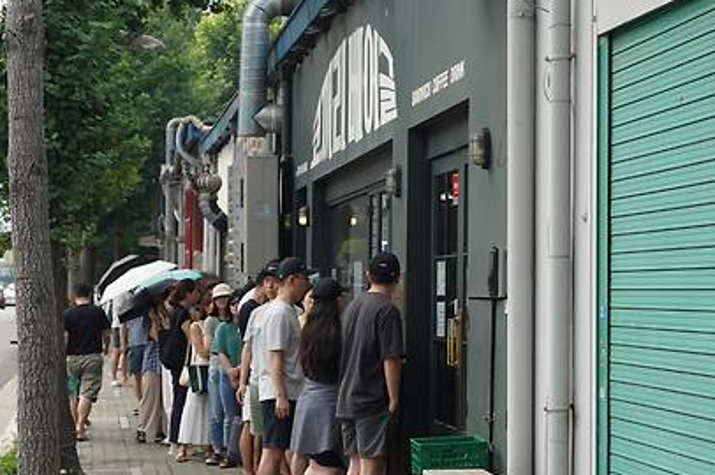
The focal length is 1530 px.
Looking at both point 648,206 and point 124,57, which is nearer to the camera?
point 648,206

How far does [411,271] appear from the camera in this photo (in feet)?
40.0

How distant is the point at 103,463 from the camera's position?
16389 mm

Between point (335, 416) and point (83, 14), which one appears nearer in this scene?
point (335, 416)

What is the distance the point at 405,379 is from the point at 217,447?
4.71m

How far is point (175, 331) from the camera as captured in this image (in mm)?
16485

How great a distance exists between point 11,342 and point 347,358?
44.4 meters

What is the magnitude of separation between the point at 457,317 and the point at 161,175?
35419 mm

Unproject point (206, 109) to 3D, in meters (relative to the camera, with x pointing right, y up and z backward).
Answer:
(-5.13, 4.35, -52.07)

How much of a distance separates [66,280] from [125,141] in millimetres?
2096

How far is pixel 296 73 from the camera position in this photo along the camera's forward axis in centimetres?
1972

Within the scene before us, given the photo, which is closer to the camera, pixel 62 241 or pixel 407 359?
pixel 407 359

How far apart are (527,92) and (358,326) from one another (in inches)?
93.9

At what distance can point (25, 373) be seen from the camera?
7.41 m

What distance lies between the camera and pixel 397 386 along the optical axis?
9.84 metres

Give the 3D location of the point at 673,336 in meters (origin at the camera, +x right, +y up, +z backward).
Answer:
(1.38, -0.43, -6.73)

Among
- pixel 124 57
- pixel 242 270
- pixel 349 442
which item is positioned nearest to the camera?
pixel 349 442

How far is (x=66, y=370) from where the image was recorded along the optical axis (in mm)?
15830

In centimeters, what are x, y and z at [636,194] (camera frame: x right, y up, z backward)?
(129, 20, -716)

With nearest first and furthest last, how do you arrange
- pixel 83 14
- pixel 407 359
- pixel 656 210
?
pixel 656 210 < pixel 407 359 < pixel 83 14

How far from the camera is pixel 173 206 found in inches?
1691

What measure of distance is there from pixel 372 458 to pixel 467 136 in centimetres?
232

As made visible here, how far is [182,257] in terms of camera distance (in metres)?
42.3
